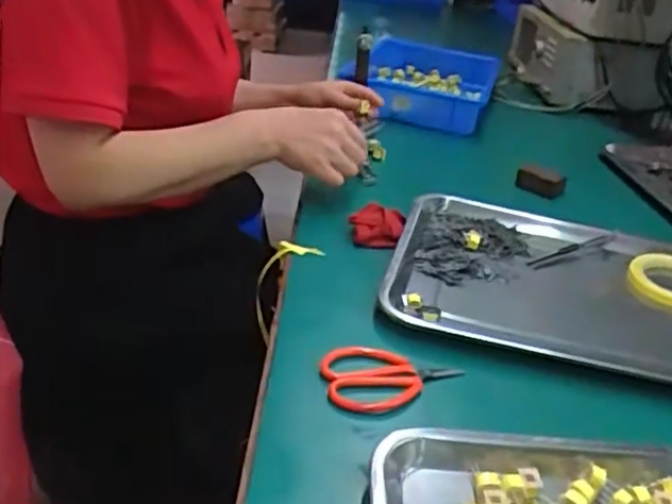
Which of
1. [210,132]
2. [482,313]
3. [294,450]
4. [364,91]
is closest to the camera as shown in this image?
[294,450]

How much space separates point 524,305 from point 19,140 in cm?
55.2

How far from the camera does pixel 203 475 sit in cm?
97.1

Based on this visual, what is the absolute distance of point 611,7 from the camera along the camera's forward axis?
115.3 centimetres

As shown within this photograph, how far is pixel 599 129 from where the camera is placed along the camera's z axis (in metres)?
1.246

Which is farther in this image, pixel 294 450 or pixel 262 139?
pixel 262 139

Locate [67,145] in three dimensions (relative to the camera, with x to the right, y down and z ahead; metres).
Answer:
(-0.279, -0.111, 0.736)

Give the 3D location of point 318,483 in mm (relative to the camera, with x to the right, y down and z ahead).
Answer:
(-11, 148, 451)

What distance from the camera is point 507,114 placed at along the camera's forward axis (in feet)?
4.153

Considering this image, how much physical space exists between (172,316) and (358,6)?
1678 mm

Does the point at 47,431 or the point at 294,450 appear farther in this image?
the point at 47,431

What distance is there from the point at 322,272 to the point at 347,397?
200mm

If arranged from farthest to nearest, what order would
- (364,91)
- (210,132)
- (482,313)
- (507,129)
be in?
(507,129), (364,91), (210,132), (482,313)

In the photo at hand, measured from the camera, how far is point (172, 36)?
2.601 feet

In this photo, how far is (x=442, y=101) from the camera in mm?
1062

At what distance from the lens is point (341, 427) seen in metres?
0.498

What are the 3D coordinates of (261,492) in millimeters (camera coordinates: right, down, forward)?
(-48, 154, 451)

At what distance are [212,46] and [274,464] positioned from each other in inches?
20.97

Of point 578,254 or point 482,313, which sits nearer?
point 482,313

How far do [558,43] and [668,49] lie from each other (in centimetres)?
18.8

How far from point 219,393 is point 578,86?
0.827 metres

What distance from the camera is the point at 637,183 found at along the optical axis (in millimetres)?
1009

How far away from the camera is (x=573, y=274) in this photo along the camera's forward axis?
734mm
